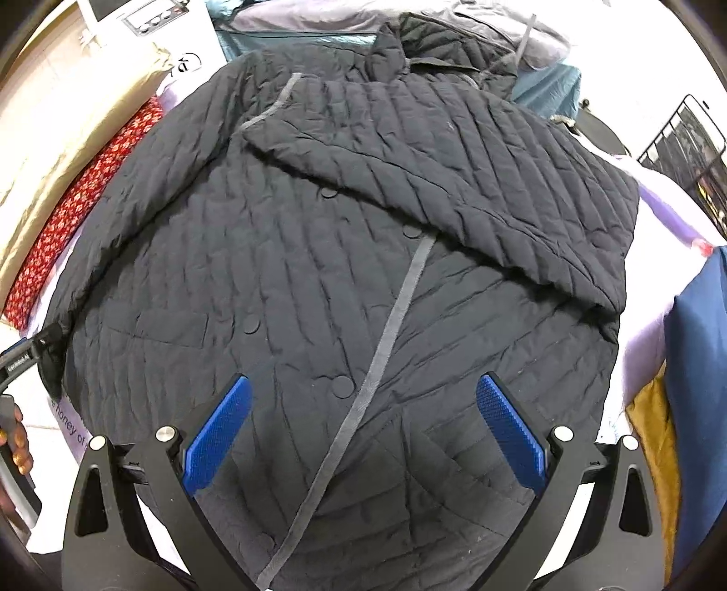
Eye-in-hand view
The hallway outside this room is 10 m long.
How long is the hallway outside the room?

The hallway is 10 m long.

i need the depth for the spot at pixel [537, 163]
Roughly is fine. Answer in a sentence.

The camera is 21 cm from the spot at pixel [537, 163].

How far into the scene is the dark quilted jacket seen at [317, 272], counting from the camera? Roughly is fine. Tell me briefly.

Approximately 21 cm.

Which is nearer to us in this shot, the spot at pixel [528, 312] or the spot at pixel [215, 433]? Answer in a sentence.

The closer one is the spot at pixel [215, 433].

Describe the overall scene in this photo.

A dark quilted jacket is spread out on a light surface, with one sleeve folded across it. Two gripper fingers with blue pads reach in from the bottom of the view, and part of another gripper shows at the left edge. Around the jacket are various fabrics, including a red patterned one, a shiny pale gold one and a blue one, along with a black wire rack.

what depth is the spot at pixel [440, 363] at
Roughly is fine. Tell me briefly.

Around 18 cm.

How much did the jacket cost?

Can't tell from the photo.

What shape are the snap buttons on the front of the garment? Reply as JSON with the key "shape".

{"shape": "round"}

